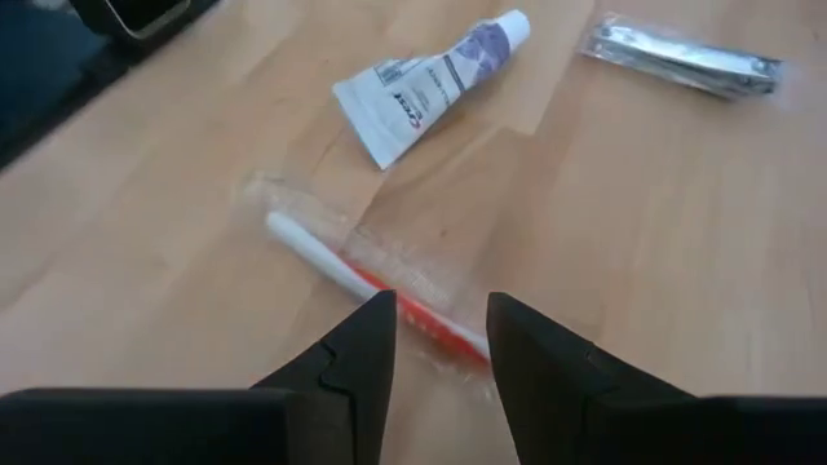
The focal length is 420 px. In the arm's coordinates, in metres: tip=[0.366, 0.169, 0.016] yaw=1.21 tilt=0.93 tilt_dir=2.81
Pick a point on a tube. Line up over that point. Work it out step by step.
Tube: pixel (433, 84)
Where the gripper would land: (447, 339)
Error right in the image ≈ -0.002 m
Error up in the image ≈ 0.103 m
Image right, in the arm's axes = (cos(yaw), sin(yaw)) = (cos(1.21), sin(1.21)) = (0.353, 0.936)
Image up, in the arm's axes = (-sin(yaw), cos(yaw)) = (-0.936, 0.353)
Move = error right × image right + error up × image up = -0.002 × (0.353, 0.936) + 0.103 × (-0.936, 0.353) = (-0.097, 0.034) m
Goal = tip + move = (0.366, 0.169) + (-0.097, 0.034) = (0.269, 0.203) m
Distance to move = √((-0.097)² + 0.034²) = 0.103 m
Lined up before the move (within 0.02 m)? 0.103 ≥ 0.02, so no
